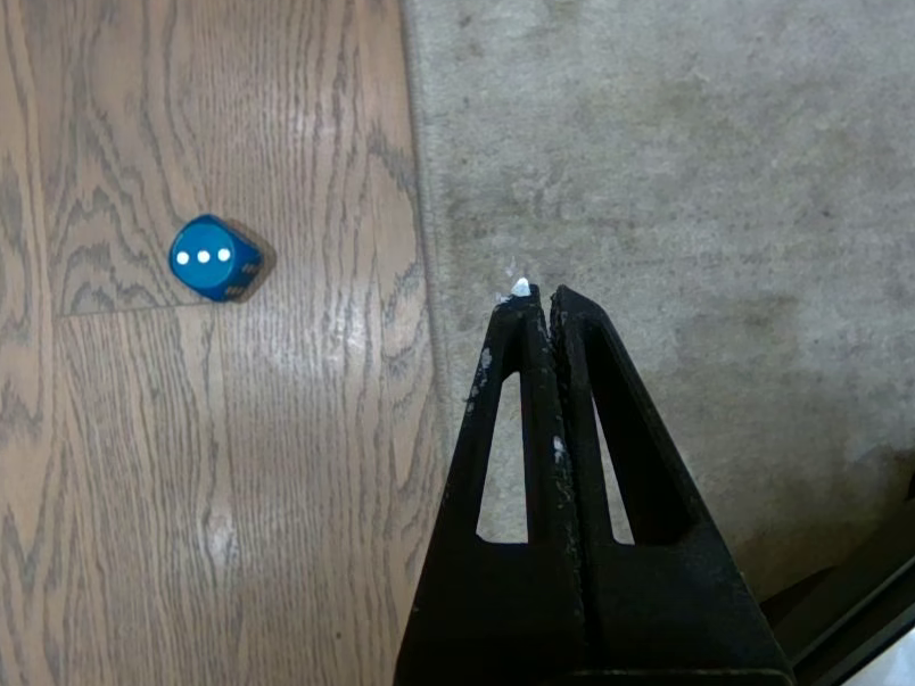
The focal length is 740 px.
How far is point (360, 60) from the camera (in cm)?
56.6
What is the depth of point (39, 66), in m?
0.569
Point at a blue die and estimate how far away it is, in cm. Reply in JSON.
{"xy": [216, 262], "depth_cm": 51.6}
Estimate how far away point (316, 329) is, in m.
0.568
